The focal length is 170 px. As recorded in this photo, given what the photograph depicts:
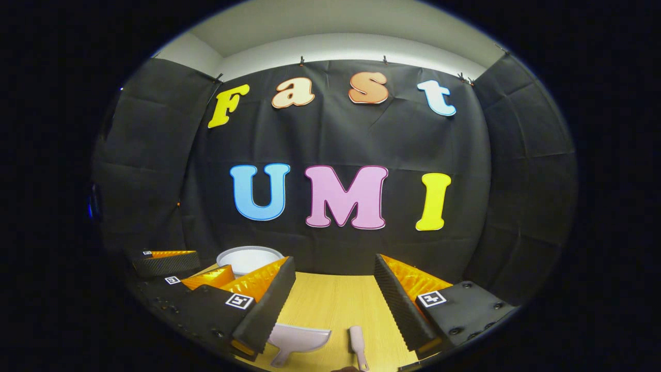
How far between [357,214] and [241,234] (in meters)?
0.372

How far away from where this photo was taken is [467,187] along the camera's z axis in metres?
0.367

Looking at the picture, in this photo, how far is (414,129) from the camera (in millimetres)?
374

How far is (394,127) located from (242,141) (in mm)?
439

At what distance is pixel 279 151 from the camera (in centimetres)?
42.2

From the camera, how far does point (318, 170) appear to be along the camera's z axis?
409 millimetres

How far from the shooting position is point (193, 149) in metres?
0.450

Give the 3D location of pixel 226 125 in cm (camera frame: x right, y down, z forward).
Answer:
(-35.1, -24.5, 43.2)

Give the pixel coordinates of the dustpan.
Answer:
[299,339]

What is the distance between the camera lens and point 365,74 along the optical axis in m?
0.375

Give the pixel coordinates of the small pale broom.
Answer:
(358,345)

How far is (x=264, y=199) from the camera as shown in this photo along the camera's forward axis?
17.33 inches

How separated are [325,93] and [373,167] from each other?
10.86 inches

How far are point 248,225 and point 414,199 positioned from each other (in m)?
0.486

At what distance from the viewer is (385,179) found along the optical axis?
1.291 ft

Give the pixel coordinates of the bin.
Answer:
(248, 259)

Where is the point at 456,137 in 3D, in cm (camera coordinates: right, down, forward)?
(37.2, -17.9, 36.0)
